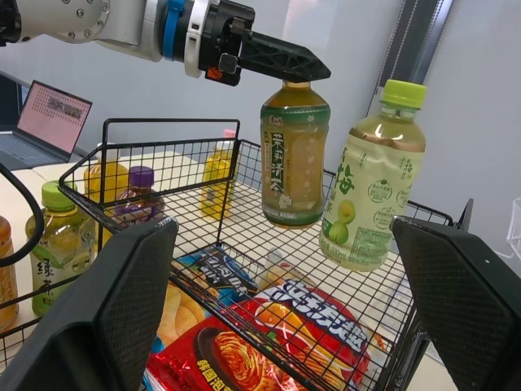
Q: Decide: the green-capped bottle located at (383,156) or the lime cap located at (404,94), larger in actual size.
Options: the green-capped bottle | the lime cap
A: the green-capped bottle
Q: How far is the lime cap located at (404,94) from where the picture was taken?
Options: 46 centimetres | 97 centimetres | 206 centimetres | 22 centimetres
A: 22 centimetres
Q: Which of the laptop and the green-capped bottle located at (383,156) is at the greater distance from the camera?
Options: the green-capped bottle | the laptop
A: the laptop
